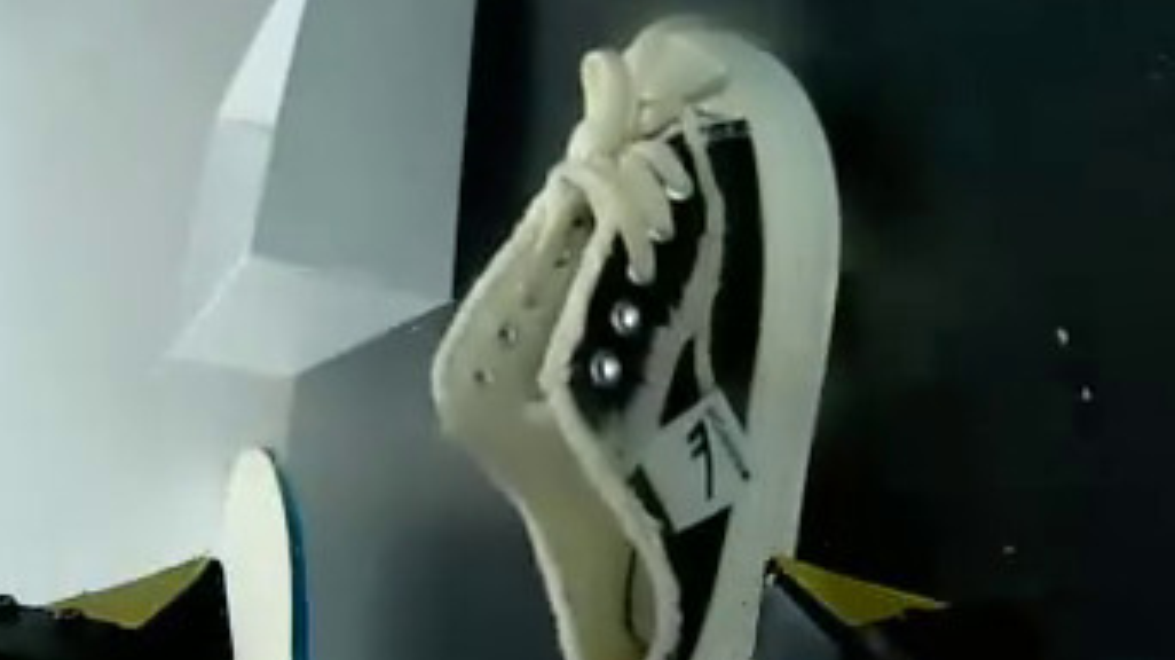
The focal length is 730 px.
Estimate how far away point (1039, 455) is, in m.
0.163
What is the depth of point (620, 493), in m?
0.204
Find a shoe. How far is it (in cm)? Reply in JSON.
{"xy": [627, 369], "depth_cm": 21.1}
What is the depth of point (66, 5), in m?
1.499
